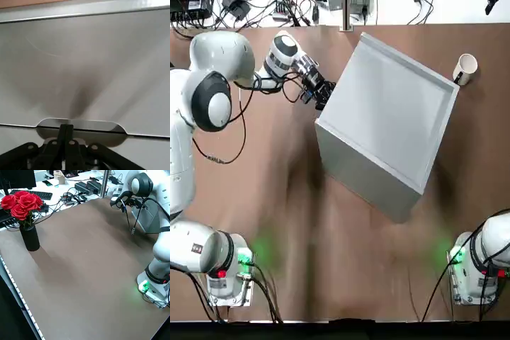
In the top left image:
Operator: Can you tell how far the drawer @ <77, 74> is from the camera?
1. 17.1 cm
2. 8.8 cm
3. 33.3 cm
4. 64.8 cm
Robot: 1. 17.1 cm
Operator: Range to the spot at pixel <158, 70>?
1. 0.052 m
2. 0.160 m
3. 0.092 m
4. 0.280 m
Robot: 2. 0.160 m
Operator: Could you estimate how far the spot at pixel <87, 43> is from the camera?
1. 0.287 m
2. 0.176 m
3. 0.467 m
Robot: 2. 0.176 m
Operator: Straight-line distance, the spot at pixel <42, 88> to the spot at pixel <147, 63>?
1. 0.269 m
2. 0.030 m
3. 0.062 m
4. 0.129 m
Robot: 4. 0.129 m
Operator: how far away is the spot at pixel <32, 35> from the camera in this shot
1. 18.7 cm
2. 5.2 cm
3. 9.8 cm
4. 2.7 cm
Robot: 1. 18.7 cm
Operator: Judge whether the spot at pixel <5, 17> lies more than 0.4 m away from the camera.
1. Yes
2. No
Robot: 2. No
